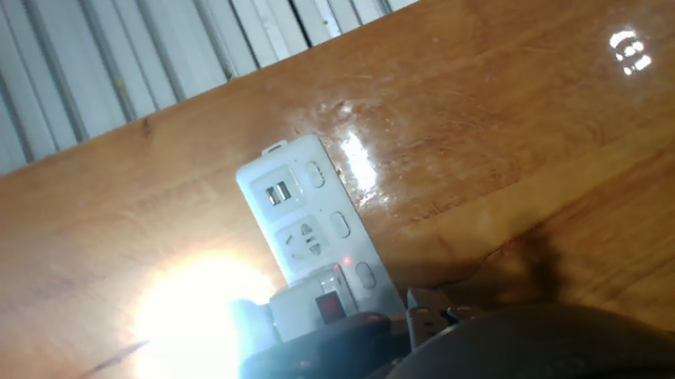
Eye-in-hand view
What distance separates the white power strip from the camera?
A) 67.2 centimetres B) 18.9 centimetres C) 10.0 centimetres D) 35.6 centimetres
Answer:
D
